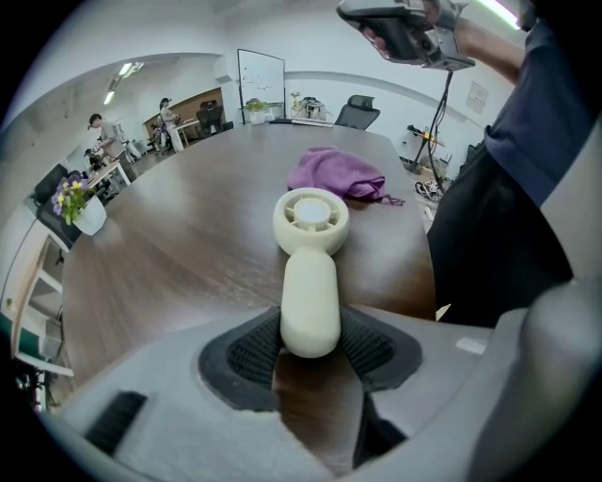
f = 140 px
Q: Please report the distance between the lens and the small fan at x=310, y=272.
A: 9.8 cm, roughly.
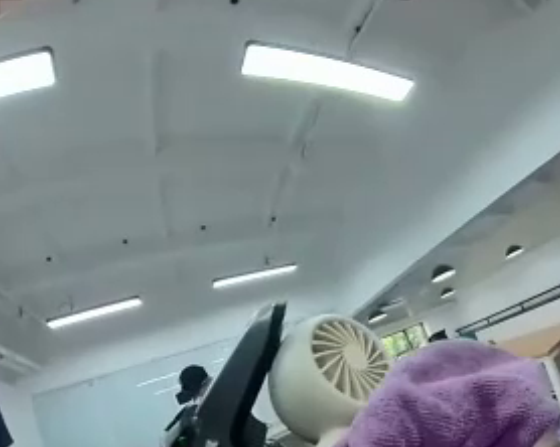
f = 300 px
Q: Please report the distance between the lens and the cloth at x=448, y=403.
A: 8.2 cm, roughly.
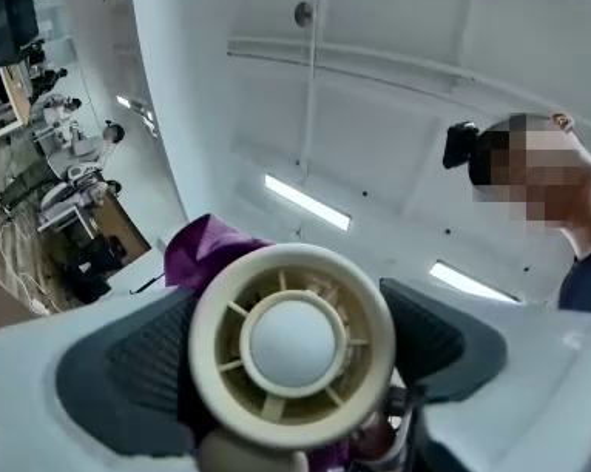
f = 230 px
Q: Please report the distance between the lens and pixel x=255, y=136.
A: 339.6 cm, roughly.
